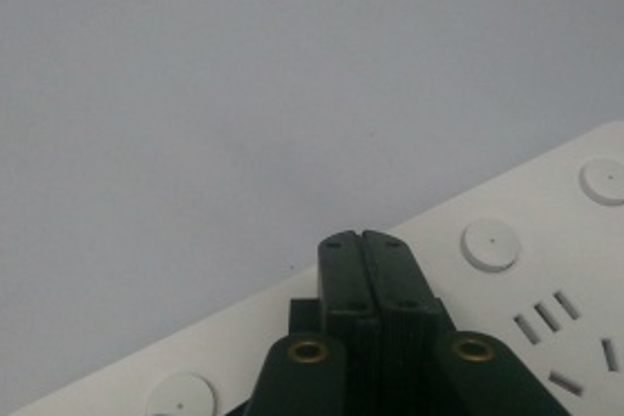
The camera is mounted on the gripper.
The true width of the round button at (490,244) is 15 millimeters.
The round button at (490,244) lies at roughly 123 millimeters from the camera.
